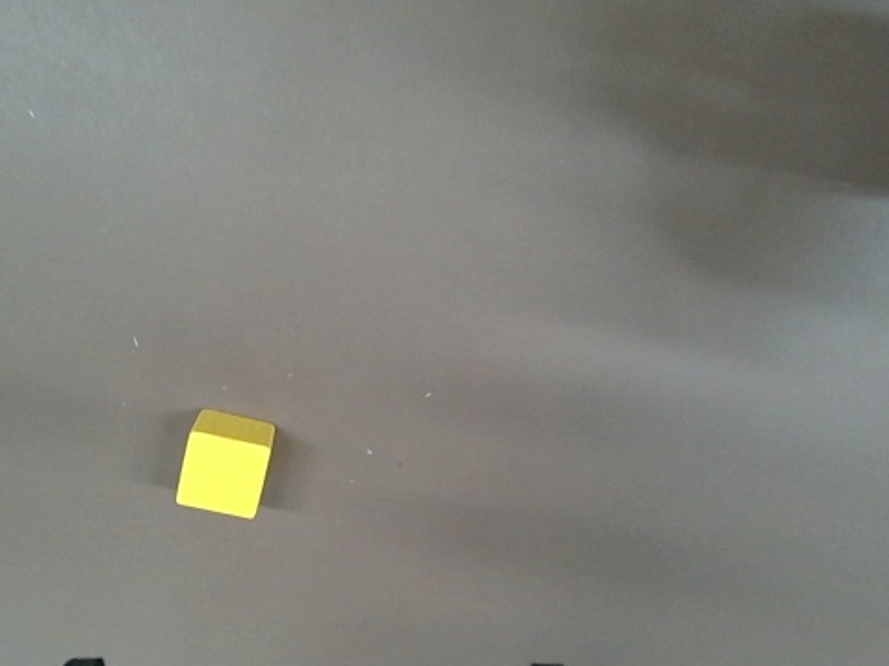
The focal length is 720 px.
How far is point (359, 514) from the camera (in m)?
0.50
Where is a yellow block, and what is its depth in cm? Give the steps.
Position in the image: (229, 446)
Edges: (216, 510), (235, 416)
Size in pixels = sqrt((235 - 216)^2 + (510 - 416)^2) = 96 px
Real size: about 6.2 cm
Depth = focal length * real size / size in pixels = 720 * 6.2 / 96 = 46.5 cm
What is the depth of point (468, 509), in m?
0.50
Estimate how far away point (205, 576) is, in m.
0.51
